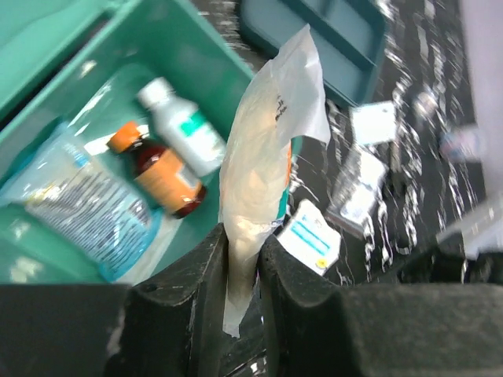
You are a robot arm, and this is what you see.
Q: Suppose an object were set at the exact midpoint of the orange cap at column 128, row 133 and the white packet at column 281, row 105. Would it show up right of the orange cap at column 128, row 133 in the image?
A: Yes
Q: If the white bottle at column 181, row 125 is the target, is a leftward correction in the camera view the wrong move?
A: No
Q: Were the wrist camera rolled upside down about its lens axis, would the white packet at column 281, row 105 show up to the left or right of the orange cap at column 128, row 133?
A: Left
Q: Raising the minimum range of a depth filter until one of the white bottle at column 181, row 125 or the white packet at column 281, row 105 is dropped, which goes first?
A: The white packet
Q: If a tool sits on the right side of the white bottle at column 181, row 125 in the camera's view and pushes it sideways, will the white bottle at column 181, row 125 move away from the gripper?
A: Yes
